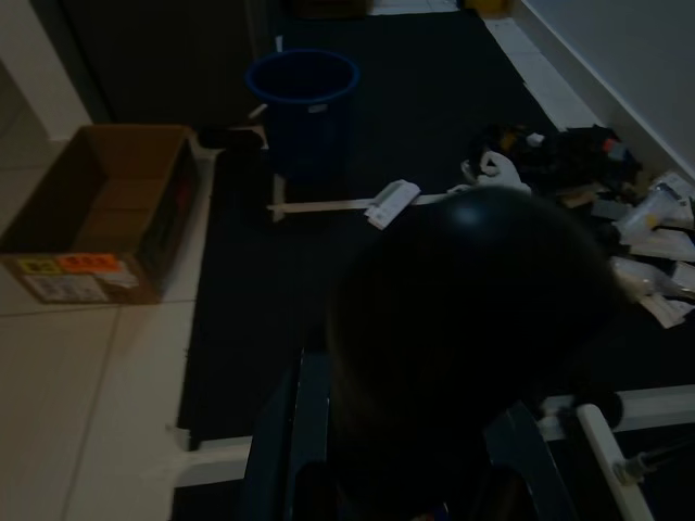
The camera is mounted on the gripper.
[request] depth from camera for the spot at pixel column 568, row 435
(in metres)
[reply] 0.595 m.
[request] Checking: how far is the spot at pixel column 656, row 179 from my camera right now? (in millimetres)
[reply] 987 mm.
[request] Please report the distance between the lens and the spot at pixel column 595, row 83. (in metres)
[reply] 1.185 m.
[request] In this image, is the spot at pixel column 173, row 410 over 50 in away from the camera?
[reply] No.
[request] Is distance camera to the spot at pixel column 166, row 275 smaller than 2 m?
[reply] Yes.
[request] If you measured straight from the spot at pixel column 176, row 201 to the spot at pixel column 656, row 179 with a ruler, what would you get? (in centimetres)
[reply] 103.5 cm.
